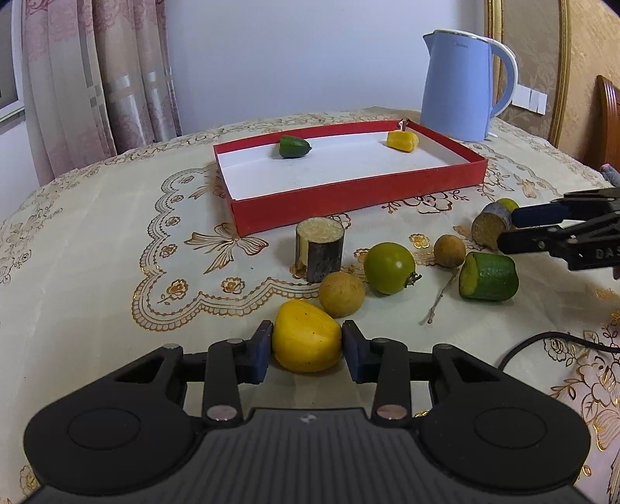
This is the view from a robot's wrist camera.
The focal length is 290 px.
[request] When you look at this picture and think about how far things are from the camera, which would you say is nearer, the point at (273, 380) or the point at (305, 171)?
[reply] the point at (273, 380)
[request] What distance separates the point at (273, 380) from the point at (71, 309)?
[reply] 191 mm
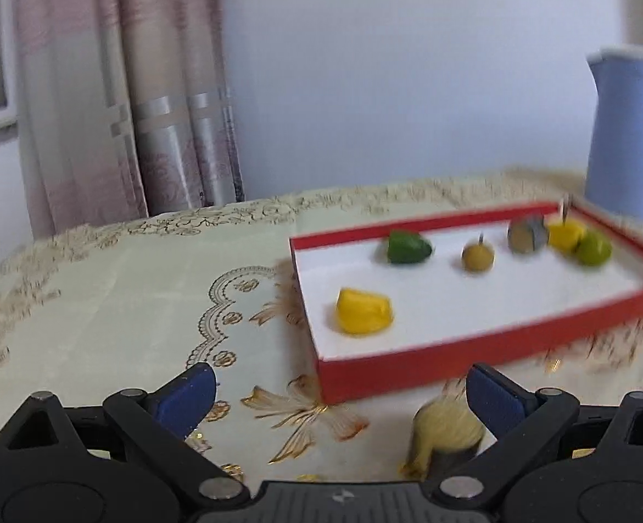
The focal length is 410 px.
[request] When you look at this picture and think about how far things are from the camera, which would you say is nearer, the point at (320, 66) or the point at (577, 122)?
[reply] the point at (577, 122)
[request] What distance separates the point at (21, 339) from the point at (320, 66)?
[reply] 1078 mm
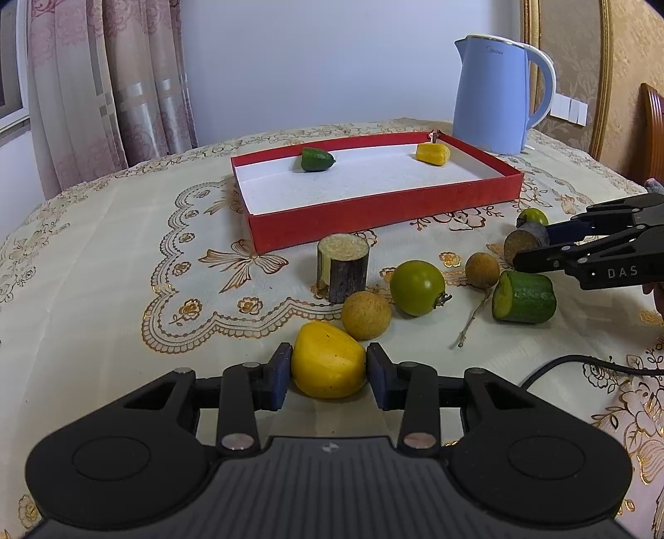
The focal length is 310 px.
[request] When you look at this picture and think about how far things are from the camera, which would you say is nearer, the point at (560, 88) or the point at (342, 336)?
[reply] the point at (342, 336)
[request] What distance separates the point at (345, 71) from the point at (382, 61)?
[reply] 144 mm
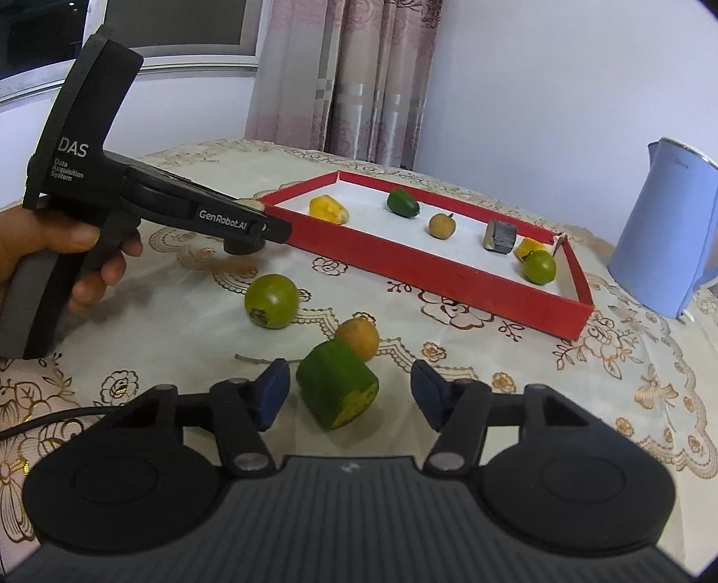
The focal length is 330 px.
[request] When you look at this picture and think about how far things are from the camera, which would you say is nearer, the point at (355, 280) or the point at (365, 148)?
[reply] the point at (355, 280)
[request] What distance separates the point at (524, 420) from the point at (479, 197)?
[reply] 570 mm
